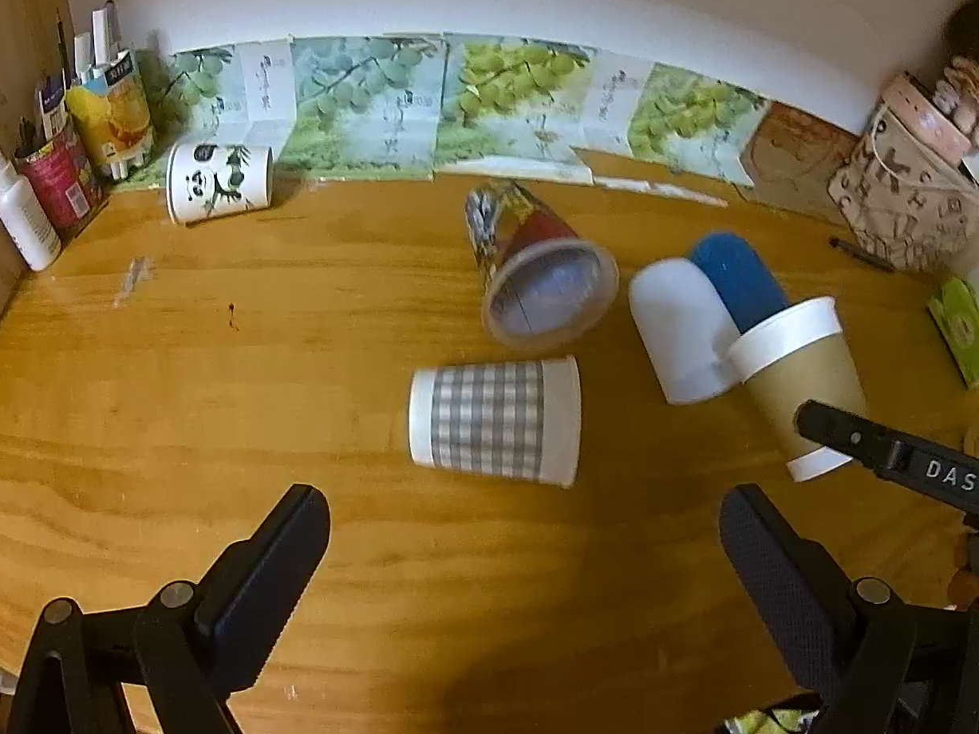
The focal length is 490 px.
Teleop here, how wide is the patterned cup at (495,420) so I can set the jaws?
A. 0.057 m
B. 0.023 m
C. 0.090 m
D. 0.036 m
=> A. 0.057 m
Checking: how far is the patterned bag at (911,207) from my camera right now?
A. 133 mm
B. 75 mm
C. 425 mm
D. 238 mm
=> C. 425 mm
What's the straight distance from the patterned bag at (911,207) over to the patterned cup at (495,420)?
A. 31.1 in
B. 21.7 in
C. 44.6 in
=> B. 21.7 in
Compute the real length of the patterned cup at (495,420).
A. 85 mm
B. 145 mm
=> A. 85 mm
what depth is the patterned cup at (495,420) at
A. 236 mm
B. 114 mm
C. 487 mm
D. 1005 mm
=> A. 236 mm
